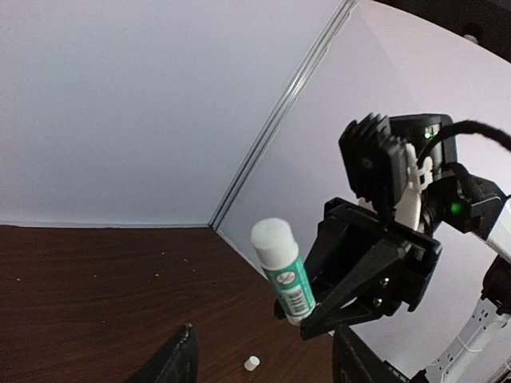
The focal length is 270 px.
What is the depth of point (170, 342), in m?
0.08
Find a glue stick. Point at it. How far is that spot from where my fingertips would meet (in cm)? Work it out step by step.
Where the fingertips would meet: at (265, 338), depth ≈ 9.3 cm
Glue stick: at (272, 239), depth ≈ 10.7 cm
Ahead = object depth - fingertip depth = 10.7 - 9.3 = 1.4 cm
Right of the fingertips ≈ 0.3 cm
Down from the fingertips ≈ -3.7 cm
Distance = sqrt(ahead^2 + right^2 + down^2) = sqrt(1.4^2 + 0.3^2 + (-3.7)^2) = 4.0 cm
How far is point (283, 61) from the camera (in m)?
0.73
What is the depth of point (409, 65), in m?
0.65
